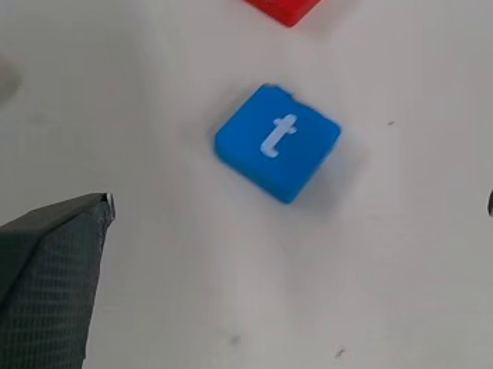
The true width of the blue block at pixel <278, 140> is 3.2 centimetres.
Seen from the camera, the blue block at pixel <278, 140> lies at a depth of 17.7 centimetres.
